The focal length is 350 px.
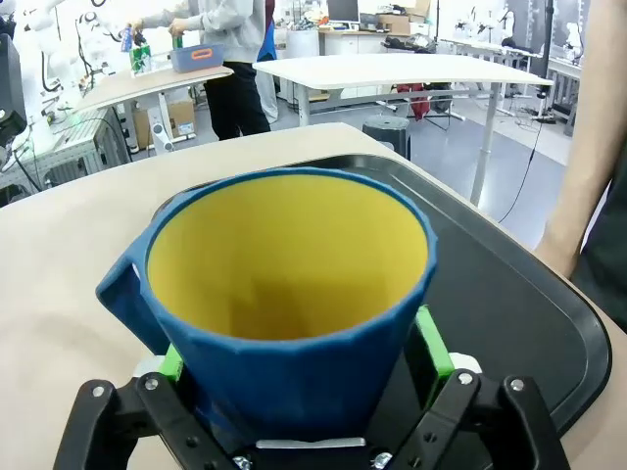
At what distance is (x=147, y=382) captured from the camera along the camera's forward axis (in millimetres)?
93

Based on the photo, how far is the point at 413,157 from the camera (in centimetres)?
254.4

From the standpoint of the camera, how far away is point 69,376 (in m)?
0.18

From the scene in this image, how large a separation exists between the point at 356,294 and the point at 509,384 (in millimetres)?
66

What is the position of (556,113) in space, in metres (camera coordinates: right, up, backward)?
(3.434, 1.846, -3.942)

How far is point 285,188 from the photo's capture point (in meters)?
0.12

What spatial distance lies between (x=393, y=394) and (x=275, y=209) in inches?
4.73

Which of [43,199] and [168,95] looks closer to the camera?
[43,199]

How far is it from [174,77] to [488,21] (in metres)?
5.02

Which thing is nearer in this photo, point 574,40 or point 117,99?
point 117,99

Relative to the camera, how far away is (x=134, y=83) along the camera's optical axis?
4.133 ft

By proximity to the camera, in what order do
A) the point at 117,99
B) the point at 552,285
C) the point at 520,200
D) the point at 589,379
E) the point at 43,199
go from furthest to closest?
the point at 520,200 > the point at 117,99 > the point at 43,199 > the point at 552,285 > the point at 589,379

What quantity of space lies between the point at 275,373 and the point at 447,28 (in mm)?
5266

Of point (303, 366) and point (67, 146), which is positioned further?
point (67, 146)

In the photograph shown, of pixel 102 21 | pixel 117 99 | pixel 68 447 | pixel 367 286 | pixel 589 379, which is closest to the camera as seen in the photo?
pixel 68 447

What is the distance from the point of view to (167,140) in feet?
3.83

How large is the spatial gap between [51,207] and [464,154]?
9.244 feet

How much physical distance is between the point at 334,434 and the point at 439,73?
1.18 meters

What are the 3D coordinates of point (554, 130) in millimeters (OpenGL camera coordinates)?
(2850, 1335, -3366)

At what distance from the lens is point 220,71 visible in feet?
3.75

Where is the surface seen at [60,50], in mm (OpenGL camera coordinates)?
(-1482, 1125, -1450)

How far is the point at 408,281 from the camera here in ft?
0.35

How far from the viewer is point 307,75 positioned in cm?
96.8
